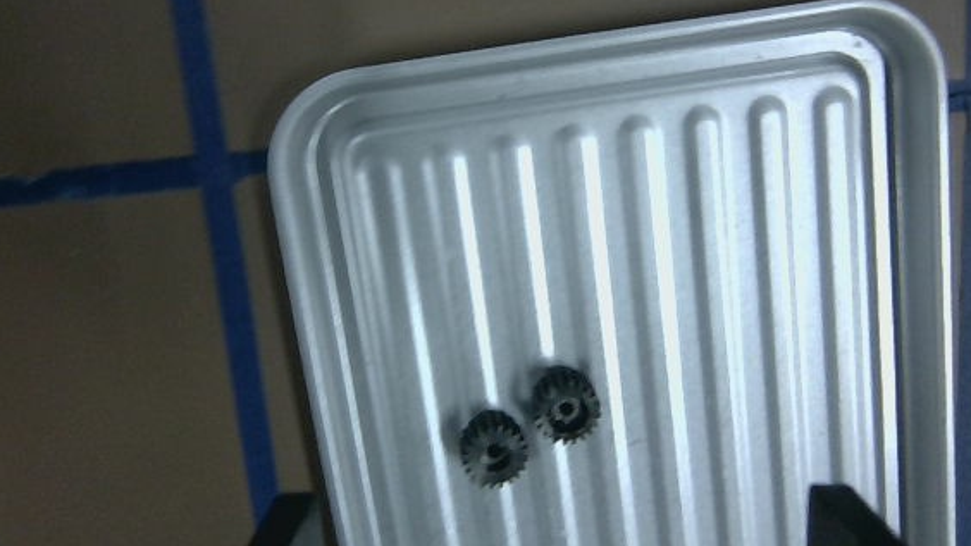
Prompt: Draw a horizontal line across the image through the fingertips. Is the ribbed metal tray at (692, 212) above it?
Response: Yes.

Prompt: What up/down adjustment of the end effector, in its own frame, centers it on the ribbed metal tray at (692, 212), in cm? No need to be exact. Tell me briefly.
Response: The gripper should go 5 cm up.

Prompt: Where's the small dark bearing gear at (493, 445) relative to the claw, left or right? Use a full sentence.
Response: From the hand's current position, the small dark bearing gear at (493, 445) is to the left.

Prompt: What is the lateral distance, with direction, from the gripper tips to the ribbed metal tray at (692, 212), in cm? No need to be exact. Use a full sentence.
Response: The lateral offset of the ribbed metal tray at (692, 212) from the gripper fingertips is 5 cm right.

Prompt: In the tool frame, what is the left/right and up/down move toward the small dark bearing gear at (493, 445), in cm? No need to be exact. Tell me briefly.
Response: You'd move 1 cm left and 3 cm down.

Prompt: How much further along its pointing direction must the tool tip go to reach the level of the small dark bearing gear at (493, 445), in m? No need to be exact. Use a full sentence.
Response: The along-axis distance from the fingertips to the small dark bearing gear at (493, 445) works out to 0.10 m.

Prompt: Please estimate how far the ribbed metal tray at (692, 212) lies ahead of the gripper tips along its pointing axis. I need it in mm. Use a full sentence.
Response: Only counting the approach direction, the ribbed metal tray at (692, 212) is forward of the fingertip plane by 102 mm.

